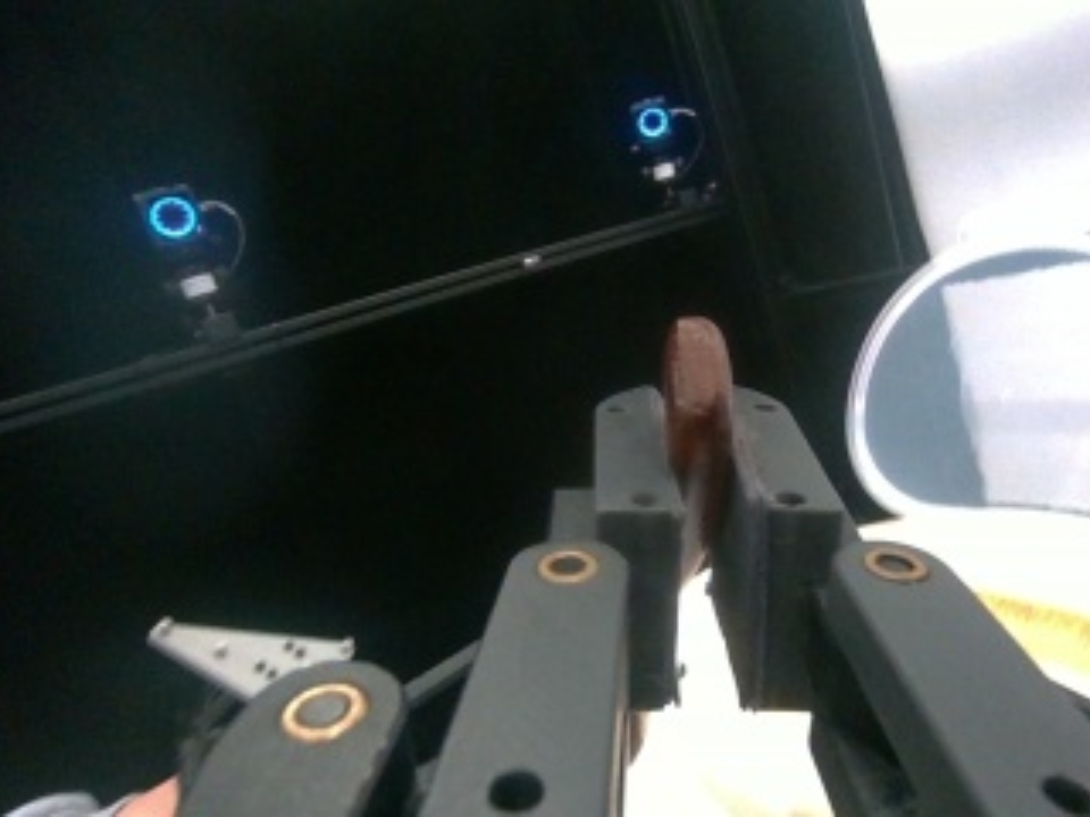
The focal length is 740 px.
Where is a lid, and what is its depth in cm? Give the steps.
Location: (1044, 389)
Opposite edges: (1034, 510), (1056, 238)
Span in the image = √((1056 - 1034)² + (510 - 238)²) = 273 px
True span ≈ 11.3 cm
Distance from the camera = focal length × true span / span in the image = 740 × 11.3 / 273 = 30.6 cm
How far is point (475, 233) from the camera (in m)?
1.279
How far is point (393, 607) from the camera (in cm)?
124.0
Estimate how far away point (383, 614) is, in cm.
123.1
